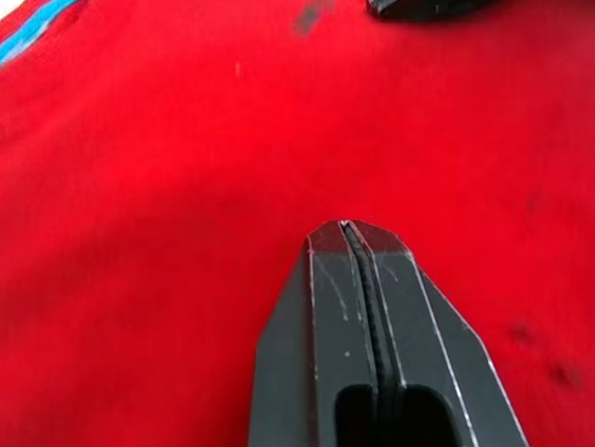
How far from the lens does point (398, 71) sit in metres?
0.135

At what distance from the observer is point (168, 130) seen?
0.112 m

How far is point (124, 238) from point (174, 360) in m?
0.028

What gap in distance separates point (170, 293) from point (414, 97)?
0.272ft

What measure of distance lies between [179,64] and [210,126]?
0.084 feet

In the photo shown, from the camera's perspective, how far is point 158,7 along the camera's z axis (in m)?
0.142

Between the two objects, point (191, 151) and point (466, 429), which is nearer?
point (466, 429)

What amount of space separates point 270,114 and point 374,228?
0.156 ft

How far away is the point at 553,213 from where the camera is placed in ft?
0.362

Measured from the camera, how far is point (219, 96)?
120 millimetres

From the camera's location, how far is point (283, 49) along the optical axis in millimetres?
133

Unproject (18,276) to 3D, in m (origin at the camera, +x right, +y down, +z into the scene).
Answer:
(-0.053, 0.010, 0.091)

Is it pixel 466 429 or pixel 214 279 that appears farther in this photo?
pixel 214 279

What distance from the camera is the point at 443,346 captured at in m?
0.063

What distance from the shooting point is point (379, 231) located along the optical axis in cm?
8.6

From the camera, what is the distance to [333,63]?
0.132 metres

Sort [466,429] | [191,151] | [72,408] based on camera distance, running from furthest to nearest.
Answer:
[191,151], [72,408], [466,429]

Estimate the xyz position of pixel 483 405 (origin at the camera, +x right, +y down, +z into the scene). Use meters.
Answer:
(0.022, 0.021, 0.057)

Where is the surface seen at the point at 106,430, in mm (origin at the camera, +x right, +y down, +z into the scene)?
(-31, 33, 77)

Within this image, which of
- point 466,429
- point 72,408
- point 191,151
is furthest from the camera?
point 191,151

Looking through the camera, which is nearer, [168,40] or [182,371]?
[182,371]
